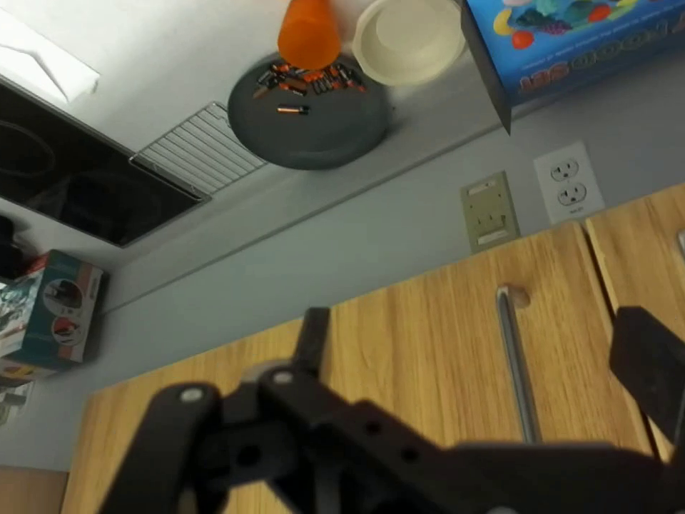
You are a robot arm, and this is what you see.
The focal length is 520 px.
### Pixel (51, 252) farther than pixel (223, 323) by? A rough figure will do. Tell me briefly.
Roughly 9 inches farther from the camera.

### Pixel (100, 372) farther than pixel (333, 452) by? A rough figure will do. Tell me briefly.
Roughly 44 inches farther from the camera.

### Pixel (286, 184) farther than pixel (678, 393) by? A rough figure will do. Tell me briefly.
Roughly 36 inches farther from the camera.

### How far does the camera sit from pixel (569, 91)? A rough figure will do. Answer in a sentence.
The depth is 28 inches.

